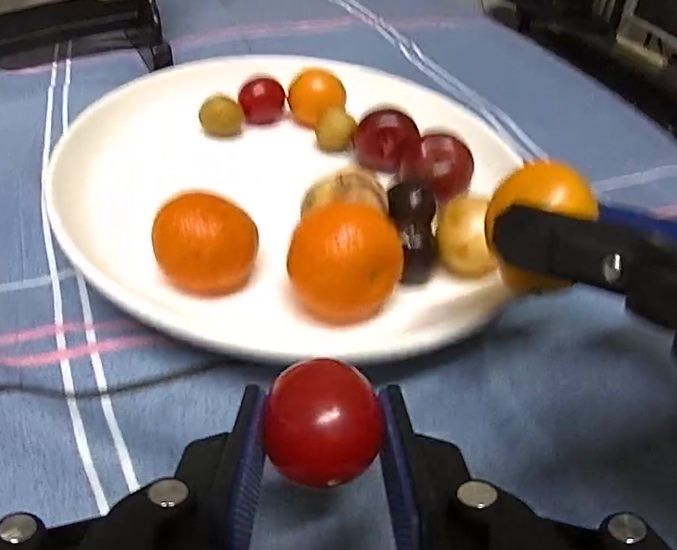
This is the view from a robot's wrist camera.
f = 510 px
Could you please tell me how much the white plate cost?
I'm sorry, but the photo doesn't show the plate's price, so I can't tell.
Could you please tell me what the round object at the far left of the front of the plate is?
An orange citrus fruit, like a mandarin.
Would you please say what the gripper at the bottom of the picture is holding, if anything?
A shiny, round red tomato-like object.
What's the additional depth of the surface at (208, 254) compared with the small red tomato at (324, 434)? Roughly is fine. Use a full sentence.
Relative to the camera, the surface at (208, 254) is deeper than the small red tomato at (324, 434) by 86 mm.
